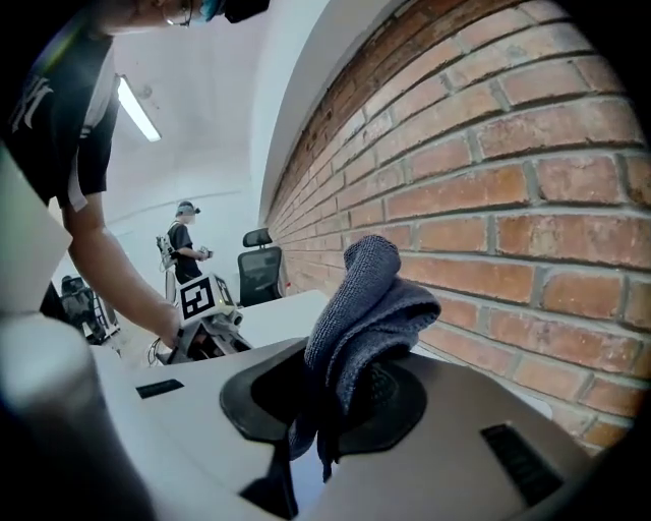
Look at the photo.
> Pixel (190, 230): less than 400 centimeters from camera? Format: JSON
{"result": true}
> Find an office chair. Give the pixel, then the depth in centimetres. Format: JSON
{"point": [258, 269], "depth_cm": 142.0}
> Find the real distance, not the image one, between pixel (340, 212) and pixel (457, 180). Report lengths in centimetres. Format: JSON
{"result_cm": 32.2}
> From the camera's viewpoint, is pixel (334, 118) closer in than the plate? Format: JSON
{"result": null}
